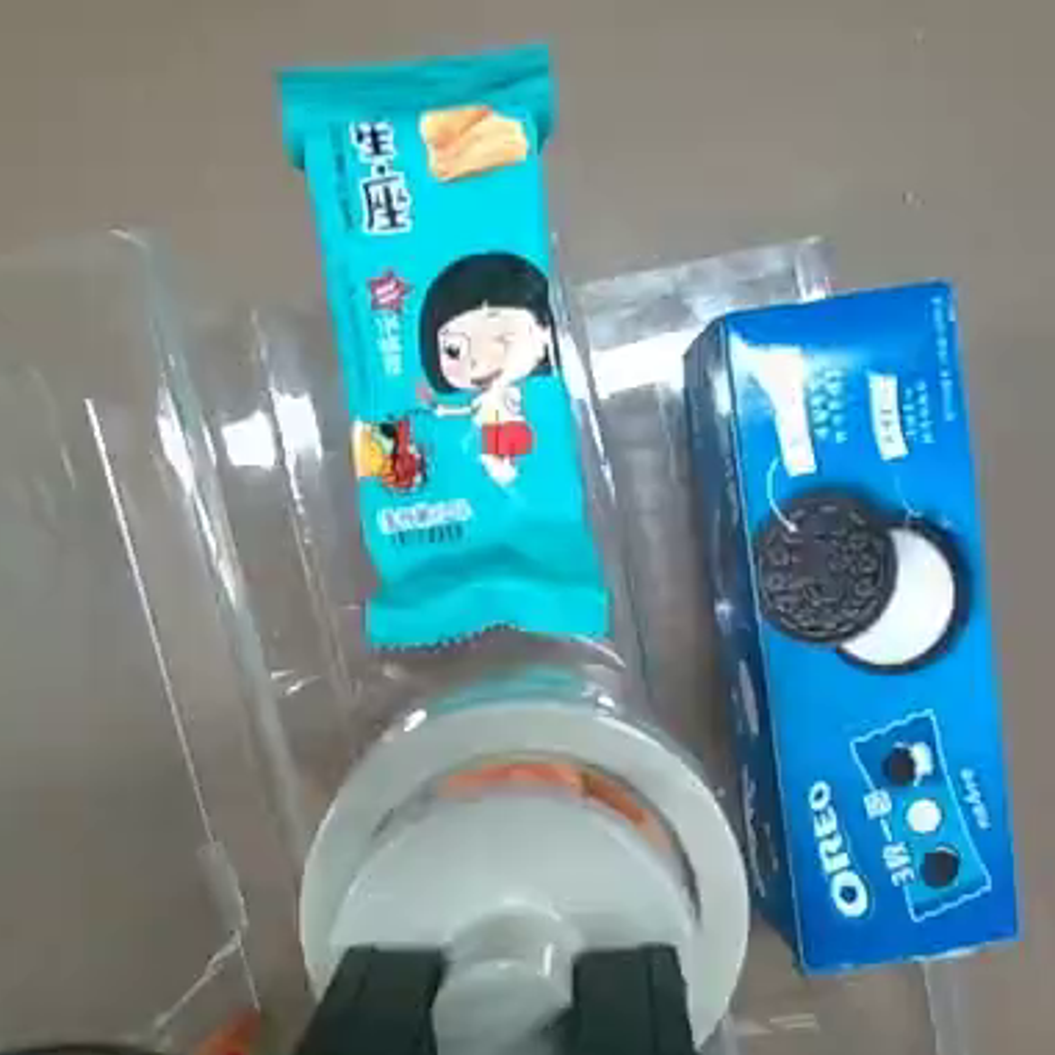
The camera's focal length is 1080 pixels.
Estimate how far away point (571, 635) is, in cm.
24.6
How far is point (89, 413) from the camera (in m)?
0.338
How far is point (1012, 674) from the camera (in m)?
0.370
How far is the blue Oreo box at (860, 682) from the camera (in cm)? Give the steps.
True size ≈ 17.3 cm
Edges: (814, 303), (894, 960)
Size in the image = √((894 - 814)² + (960 - 303)²) = 662 px
Depth = focal length × true size / size in the image = 1080 × 17.3 / 662 = 28.2 cm
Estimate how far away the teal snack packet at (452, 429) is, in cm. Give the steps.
True size ≈ 11.8 cm
Edges: (413, 65), (474, 633)
Size in the image = √((474 - 413)² + (633 - 65)²) = 571 px
Depth = focal length × true size / size in the image = 1080 × 11.8 / 571 = 22.3 cm
